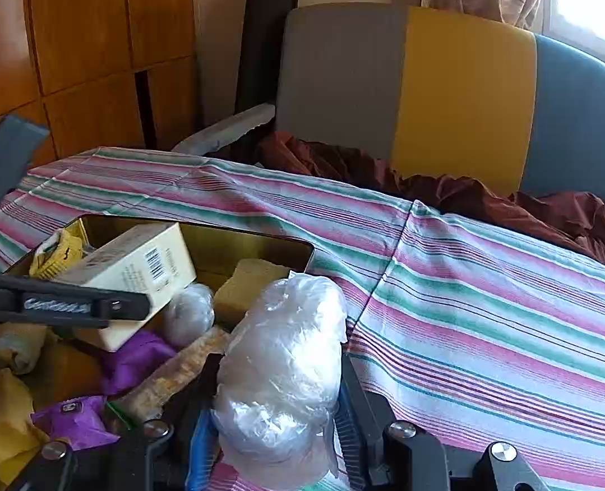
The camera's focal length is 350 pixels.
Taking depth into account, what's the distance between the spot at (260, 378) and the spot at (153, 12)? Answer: 1.345 m
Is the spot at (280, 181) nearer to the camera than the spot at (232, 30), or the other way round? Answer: the spot at (280, 181)
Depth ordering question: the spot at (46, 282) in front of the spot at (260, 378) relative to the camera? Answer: no
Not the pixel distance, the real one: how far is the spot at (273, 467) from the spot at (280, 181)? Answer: 0.432 m
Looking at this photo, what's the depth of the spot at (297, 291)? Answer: 0.110 m
